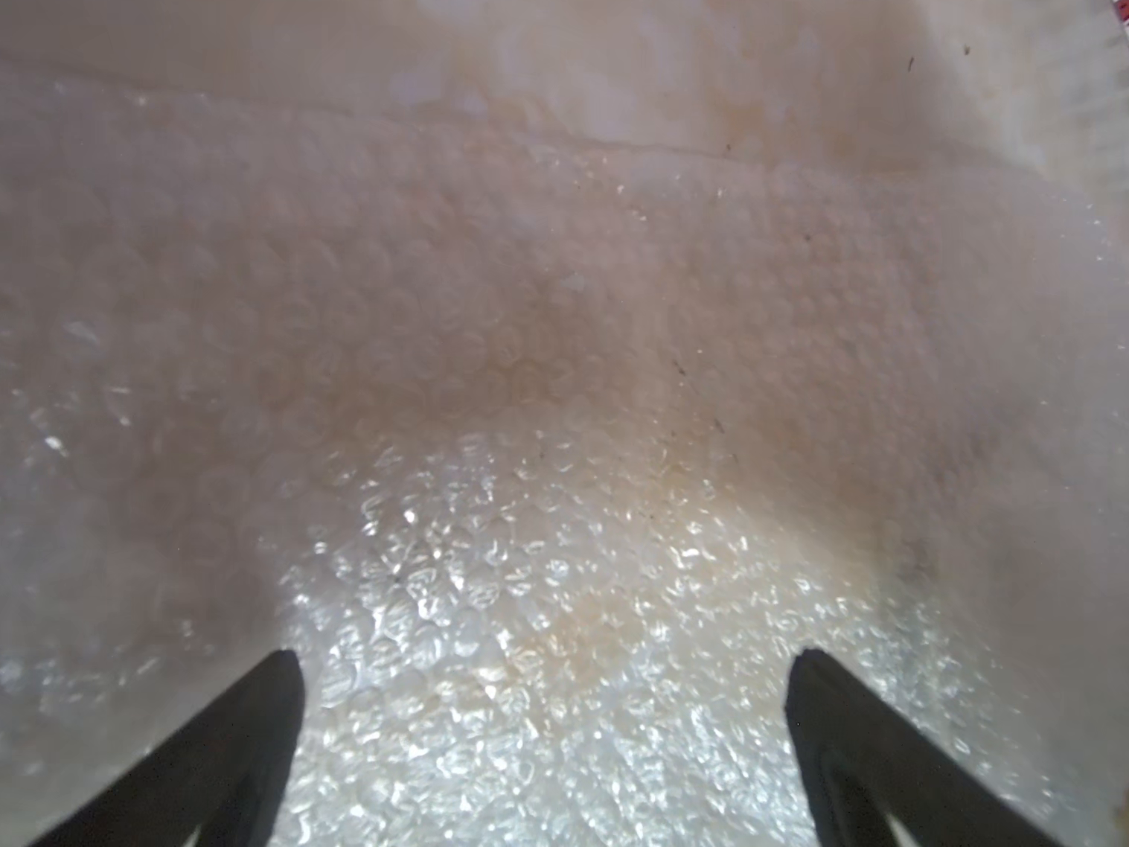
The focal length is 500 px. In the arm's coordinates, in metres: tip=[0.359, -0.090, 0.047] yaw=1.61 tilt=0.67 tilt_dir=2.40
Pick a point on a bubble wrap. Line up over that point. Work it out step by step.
Bubble wrap: pixel (516, 557)
Spot straight below the gripper: (471, 605)
Gap right in the picture ≈ 0.012 m
Gap up in the picture ≈ 0.011 m
Picture right, in the arm's axes = (cos(yaw), sin(yaw)) = (cos(1.61), sin(1.61)) = (-0.039, 0.999)
Picture up, in the arm's axes = (-sin(yaw), cos(yaw)) = (-0.999, -0.039)
Move = gap right × picture right + gap up × picture up = 0.012 × (-0.039, 0.999) + 0.011 × (-0.999, -0.039) = (-0.011, 0.012) m
New position = tip + move = (0.359, -0.090) + (-0.011, 0.012) = (0.348, -0.078) m
Length of the move = √((-0.011)² + 0.012²) = 0.016 m
Lined up before the move (within 0.02 m)? 0.016 < 0.02, so yes
